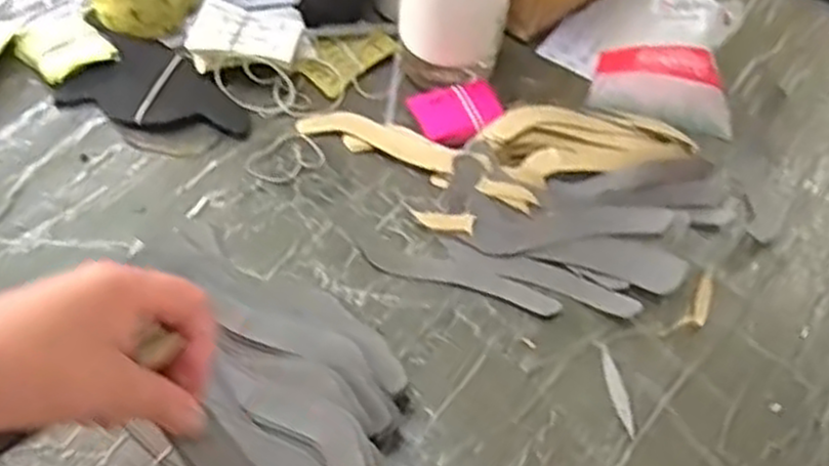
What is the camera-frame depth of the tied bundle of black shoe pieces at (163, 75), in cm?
61.1
